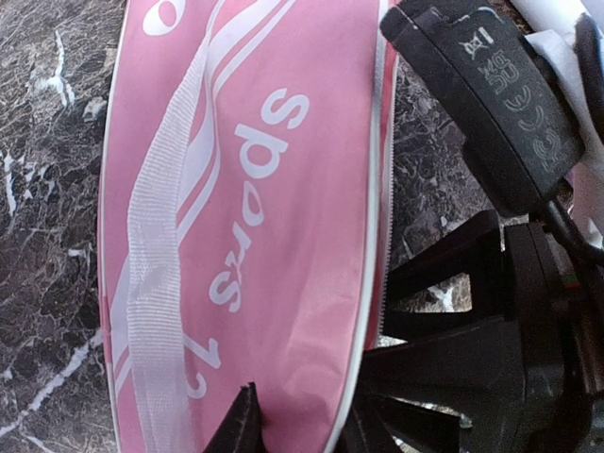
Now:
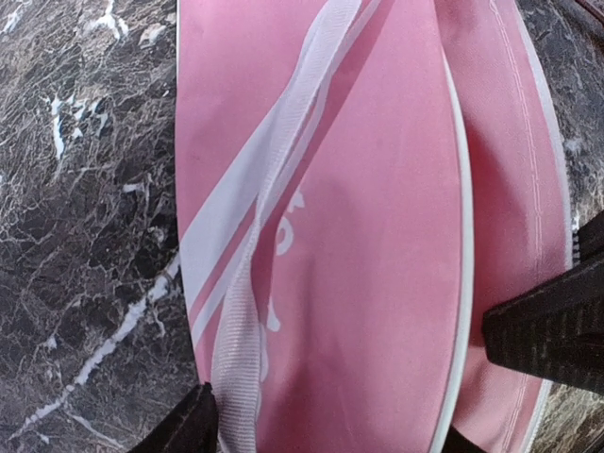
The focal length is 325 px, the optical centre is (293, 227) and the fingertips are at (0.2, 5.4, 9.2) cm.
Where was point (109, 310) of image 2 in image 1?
[58, 351]
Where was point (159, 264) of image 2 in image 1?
[99, 318]
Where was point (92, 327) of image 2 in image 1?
[43, 364]
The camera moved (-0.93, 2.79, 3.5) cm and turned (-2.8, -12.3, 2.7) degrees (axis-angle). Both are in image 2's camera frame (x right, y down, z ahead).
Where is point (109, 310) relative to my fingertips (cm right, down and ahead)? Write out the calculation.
Same point in image 1: (58, 351)
Lens distortion: too large to triangulate
Depth ≈ 12.7 cm
Right of the camera ≈ -8.4 cm
Down from the camera ≈ 3.8 cm
Offset = (right, down, depth) − fingertips = (-8.4, 3.8, 12.7) − (0.2, 5.4, 9.2) = (-8.6, -1.6, 3.5) cm
Would closing now pinch that exact spot? no
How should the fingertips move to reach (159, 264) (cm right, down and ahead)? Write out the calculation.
Same point in image 1: (99, 318)
Lens distortion: too large to triangulate
Depth ≈ 12.7 cm
Right of the camera ≈ -5.6 cm
Down from the camera ≈ 1.5 cm
Offset = (right, down, depth) − fingertips = (-5.6, 1.5, 12.7) − (0.2, 5.4, 9.2) = (-5.8, -3.9, 3.5) cm
Would closing now pinch that exact spot? no
